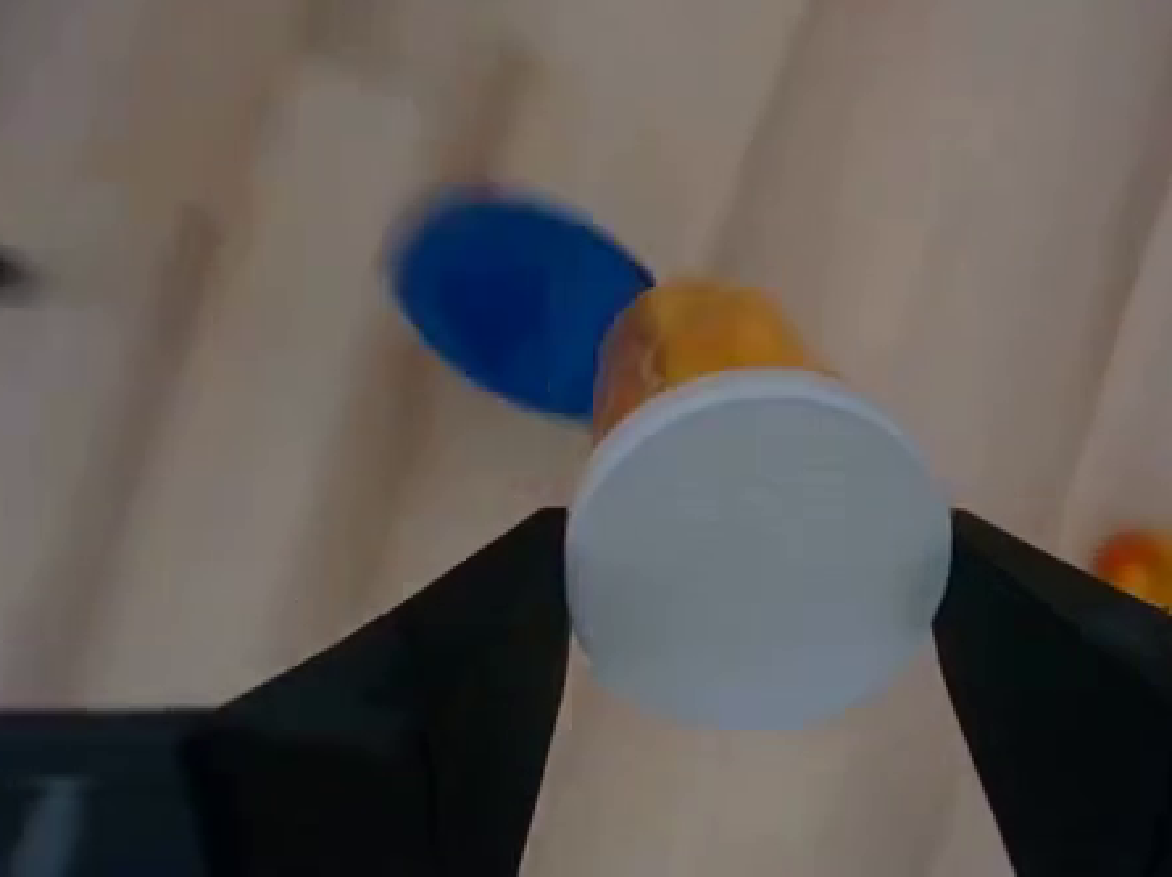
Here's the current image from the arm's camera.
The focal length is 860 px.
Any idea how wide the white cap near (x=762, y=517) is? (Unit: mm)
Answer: ~43 millimetres
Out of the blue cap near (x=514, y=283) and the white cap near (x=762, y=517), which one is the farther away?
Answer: the blue cap
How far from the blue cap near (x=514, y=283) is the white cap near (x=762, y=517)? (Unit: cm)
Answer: ~9.3 centimetres
